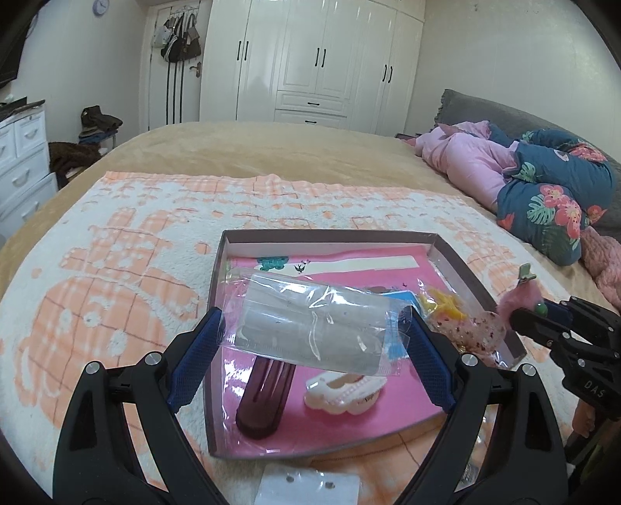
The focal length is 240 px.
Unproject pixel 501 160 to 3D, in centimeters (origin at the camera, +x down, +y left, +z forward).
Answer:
(-31.6, -69.7, 62.2)

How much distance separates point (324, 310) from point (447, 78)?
2763 mm

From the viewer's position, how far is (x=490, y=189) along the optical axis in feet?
2.014

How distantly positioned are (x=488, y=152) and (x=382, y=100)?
211.8 centimetres

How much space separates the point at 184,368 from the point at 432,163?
119.1cm

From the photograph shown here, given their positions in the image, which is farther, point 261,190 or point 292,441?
point 261,190

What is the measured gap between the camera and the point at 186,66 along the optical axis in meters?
1.945

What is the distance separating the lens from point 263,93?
2.047m

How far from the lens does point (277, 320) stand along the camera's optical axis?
0.105m

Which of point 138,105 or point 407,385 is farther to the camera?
point 138,105

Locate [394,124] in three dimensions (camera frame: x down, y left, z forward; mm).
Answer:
(-1484, -1016, 2498)

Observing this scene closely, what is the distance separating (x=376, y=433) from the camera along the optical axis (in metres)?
0.138

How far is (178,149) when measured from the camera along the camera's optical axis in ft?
2.207

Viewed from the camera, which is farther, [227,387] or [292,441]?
[227,387]

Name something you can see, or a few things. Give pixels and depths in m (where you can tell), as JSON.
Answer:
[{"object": "shallow cardboard tray", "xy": [330, 236], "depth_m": 0.295}, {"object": "peach-and-white blanket", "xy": [117, 249], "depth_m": 0.245}, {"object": "bag", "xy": [446, 305], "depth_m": 0.231}, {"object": "clear plastic packet", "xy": [311, 324]}, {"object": "dark maroon hair clip", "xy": [264, 396], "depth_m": 0.144}]

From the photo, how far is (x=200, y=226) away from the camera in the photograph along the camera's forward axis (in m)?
0.317

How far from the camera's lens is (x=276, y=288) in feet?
0.371

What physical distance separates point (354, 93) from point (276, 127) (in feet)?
5.220
